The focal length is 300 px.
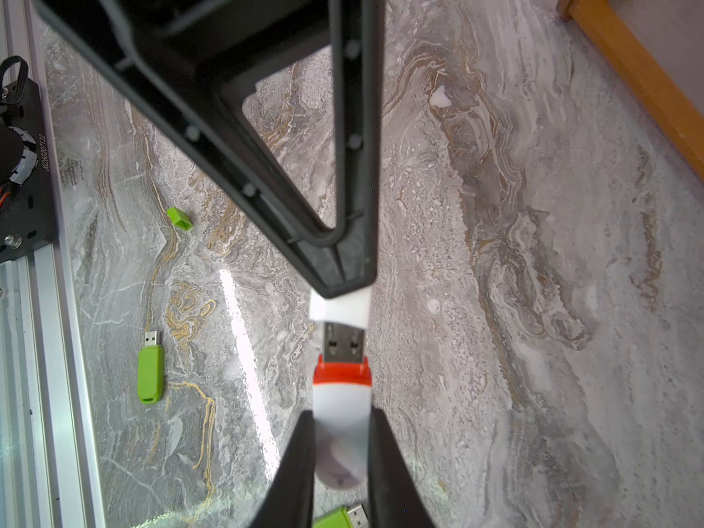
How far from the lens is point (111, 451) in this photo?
9.67 inches

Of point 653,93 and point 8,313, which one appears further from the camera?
point 8,313

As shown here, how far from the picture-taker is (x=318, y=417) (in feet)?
0.28

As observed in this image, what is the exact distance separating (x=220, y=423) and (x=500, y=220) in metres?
0.28

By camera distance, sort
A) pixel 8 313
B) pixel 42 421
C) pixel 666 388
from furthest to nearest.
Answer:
pixel 8 313 → pixel 42 421 → pixel 666 388

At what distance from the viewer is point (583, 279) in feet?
0.77

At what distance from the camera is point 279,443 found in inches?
9.23

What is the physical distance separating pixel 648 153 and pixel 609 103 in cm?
4.9

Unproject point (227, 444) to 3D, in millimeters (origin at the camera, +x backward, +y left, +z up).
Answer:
(-238, 102, -136)

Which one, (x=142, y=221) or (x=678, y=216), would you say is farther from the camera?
(x=142, y=221)

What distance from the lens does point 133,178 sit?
0.29 m

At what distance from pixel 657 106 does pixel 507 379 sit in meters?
0.22

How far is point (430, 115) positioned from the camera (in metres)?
0.27

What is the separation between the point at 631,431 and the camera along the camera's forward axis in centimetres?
21.4

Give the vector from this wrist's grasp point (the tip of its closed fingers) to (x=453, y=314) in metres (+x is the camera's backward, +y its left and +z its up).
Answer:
(-0.143, -0.084, 0.012)

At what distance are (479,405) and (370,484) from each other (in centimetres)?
18.4

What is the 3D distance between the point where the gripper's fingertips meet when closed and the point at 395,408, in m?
0.15

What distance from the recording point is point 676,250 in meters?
0.23

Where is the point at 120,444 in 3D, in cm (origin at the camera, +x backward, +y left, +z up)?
(-24.6, 19.9, -14.3)

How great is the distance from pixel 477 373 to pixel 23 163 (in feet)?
1.55

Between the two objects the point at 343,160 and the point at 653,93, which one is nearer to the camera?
the point at 343,160

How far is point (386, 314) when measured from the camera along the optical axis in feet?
0.80

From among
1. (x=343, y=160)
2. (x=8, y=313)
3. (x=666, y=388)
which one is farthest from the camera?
(x=8, y=313)

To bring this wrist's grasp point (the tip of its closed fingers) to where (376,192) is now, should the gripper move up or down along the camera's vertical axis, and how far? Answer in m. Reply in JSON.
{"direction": "up", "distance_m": 0.064}

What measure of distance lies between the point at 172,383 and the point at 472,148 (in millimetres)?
323

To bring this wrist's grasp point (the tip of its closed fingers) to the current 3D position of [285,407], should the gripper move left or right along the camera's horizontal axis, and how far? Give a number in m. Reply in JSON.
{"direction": "left", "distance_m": 0.050}

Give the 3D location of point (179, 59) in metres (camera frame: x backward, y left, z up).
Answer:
(-0.061, 0.037, 0.041)
